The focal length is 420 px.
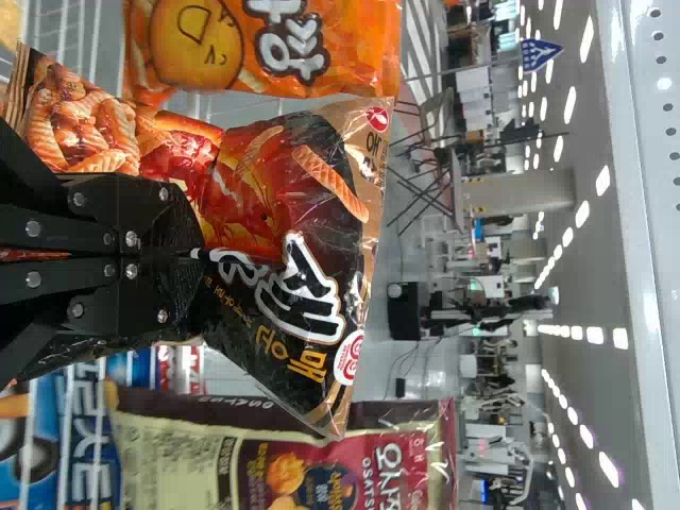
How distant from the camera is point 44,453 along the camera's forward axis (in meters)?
0.32

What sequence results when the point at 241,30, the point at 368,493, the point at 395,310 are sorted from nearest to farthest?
the point at 368,493 < the point at 241,30 < the point at 395,310

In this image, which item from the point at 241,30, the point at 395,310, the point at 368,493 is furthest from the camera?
the point at 395,310

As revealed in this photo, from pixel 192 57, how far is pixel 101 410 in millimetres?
286

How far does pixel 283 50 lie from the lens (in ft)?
1.00

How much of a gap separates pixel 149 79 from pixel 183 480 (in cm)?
28.8

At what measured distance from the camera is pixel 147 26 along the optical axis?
315 mm

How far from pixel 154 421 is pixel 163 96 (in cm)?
24.4

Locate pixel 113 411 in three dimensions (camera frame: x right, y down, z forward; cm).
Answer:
(-15.5, 10.7, 27.8)

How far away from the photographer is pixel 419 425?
9.80 inches

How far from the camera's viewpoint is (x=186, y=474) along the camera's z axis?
10.01 inches

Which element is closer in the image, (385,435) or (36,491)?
(385,435)

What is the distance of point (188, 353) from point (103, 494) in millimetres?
123

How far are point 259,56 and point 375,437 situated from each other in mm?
274

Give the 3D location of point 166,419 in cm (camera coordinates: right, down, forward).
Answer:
(-11.4, 10.7, 26.7)

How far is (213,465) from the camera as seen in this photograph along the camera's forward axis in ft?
0.82

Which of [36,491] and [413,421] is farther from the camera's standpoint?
[36,491]

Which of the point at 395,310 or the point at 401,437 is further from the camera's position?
the point at 395,310

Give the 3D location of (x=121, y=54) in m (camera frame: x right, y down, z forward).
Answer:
(-0.178, -0.158, 0.331)

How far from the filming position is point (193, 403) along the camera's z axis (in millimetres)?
277

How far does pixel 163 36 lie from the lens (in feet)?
1.02

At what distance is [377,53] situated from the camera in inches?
12.02

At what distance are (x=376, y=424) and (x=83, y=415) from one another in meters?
0.24
